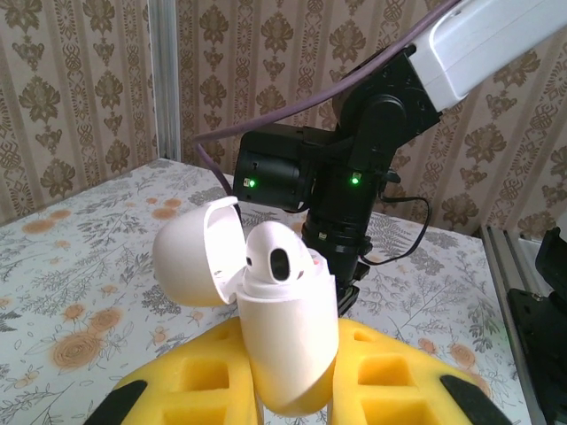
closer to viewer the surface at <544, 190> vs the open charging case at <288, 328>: open charging case at <288, 328>
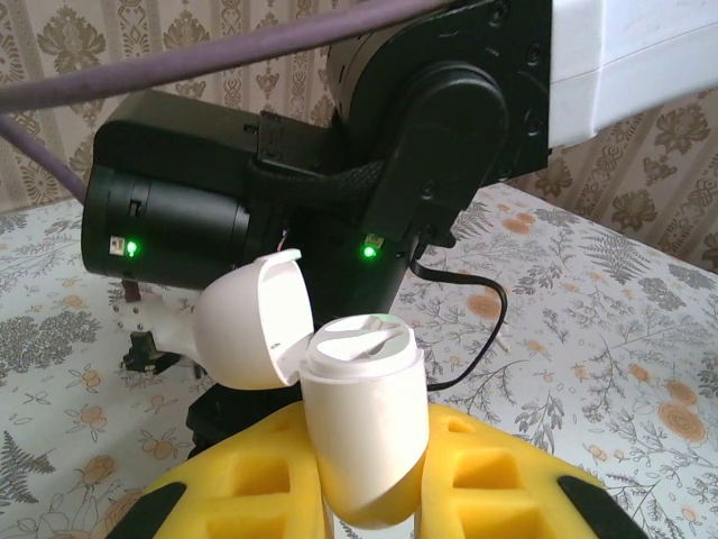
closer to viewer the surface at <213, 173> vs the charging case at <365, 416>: charging case at <365, 416>
